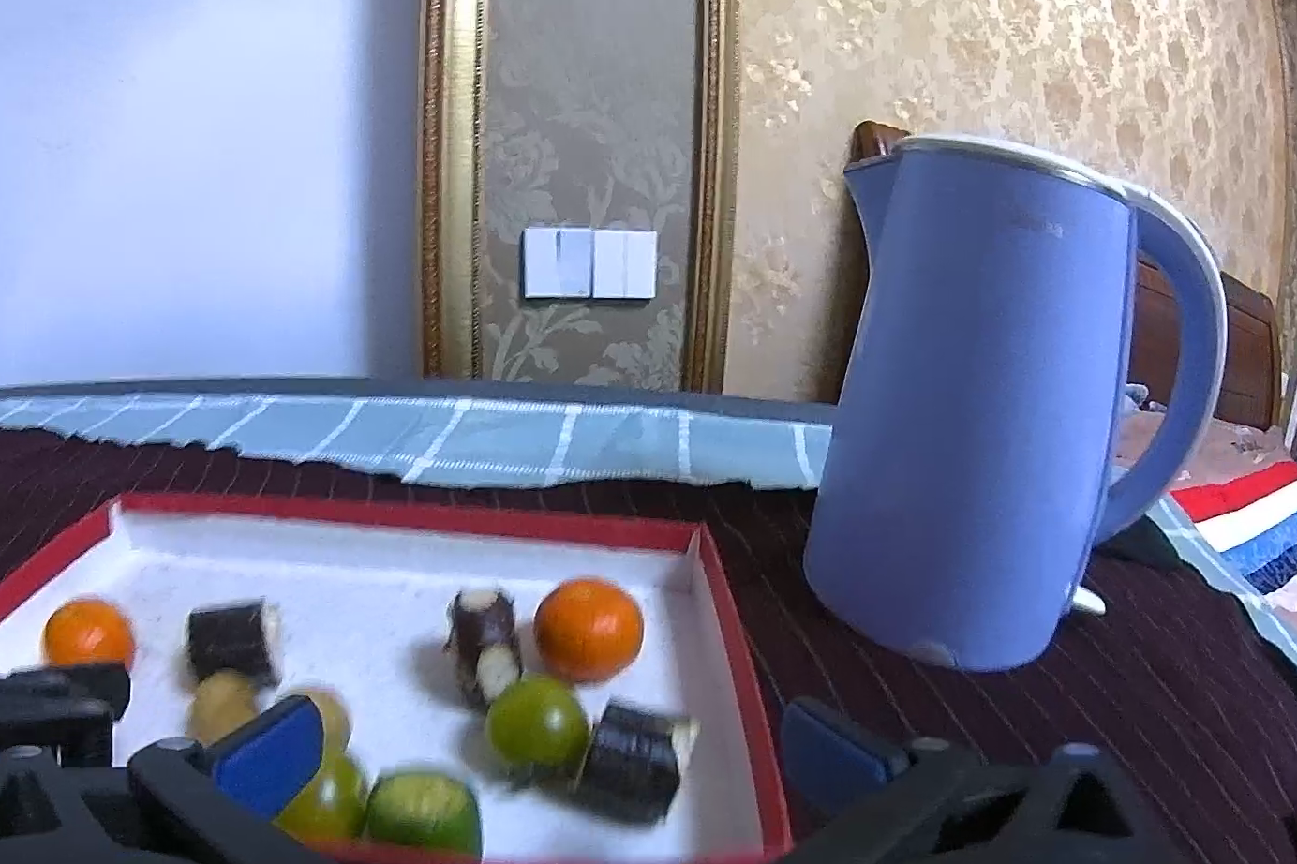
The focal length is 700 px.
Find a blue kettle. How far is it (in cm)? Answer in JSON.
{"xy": [967, 493], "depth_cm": 25.6}
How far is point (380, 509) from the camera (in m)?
0.329
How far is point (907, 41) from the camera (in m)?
0.802
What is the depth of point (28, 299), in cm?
79.6
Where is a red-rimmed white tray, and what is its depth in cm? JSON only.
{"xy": [364, 582], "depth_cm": 32.6}
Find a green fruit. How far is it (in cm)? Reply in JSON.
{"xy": [535, 725], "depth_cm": 21.1}
